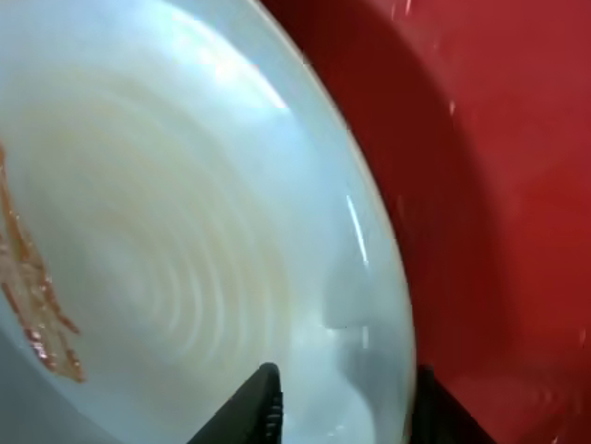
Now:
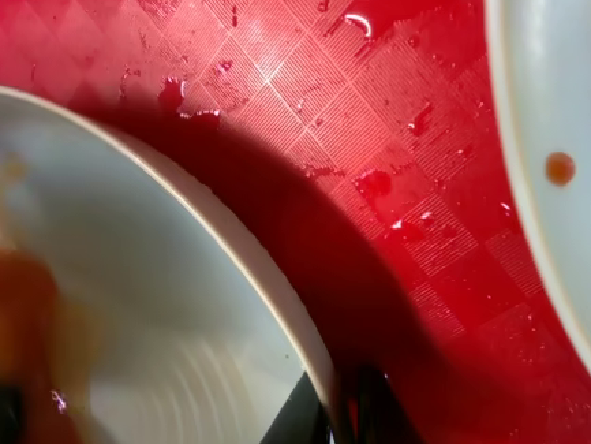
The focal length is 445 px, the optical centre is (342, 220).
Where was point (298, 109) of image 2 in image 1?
out of view
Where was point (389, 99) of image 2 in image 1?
out of view
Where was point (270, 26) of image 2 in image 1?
out of view
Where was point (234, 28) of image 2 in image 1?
out of view
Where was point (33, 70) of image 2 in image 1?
out of view
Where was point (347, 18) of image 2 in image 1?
out of view
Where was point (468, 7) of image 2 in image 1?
out of view
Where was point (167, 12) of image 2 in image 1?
out of view
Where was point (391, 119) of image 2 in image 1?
out of view
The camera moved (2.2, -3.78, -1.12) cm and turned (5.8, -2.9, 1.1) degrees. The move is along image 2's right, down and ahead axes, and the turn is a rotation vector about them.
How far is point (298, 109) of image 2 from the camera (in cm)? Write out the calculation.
In image 1: out of view, so can't triangulate
Depth ~ 8.7 cm
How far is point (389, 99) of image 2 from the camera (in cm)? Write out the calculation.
In image 1: out of view, so can't triangulate
Depth ~ 8.0 cm
